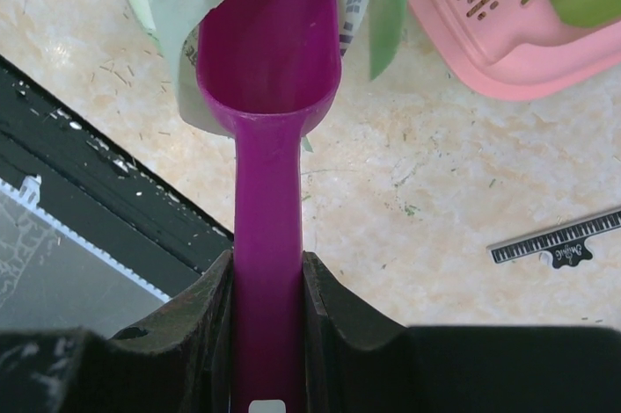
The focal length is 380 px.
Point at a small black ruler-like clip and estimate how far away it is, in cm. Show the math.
Position in the image: (560, 241)
Endpoints: (561, 224), (574, 267)
Apparent size = √((574 − 561)² + (267 − 224)²) = 45 px
Physical size ≈ 4.7 cm
Distance from the camera = focal length × physical size / apparent size = 380 × 4.7 / 45 = 39.7 cm
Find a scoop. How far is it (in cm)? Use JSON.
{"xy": [267, 59], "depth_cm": 15.5}
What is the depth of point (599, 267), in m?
0.43
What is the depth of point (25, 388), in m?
0.03
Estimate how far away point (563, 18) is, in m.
0.26
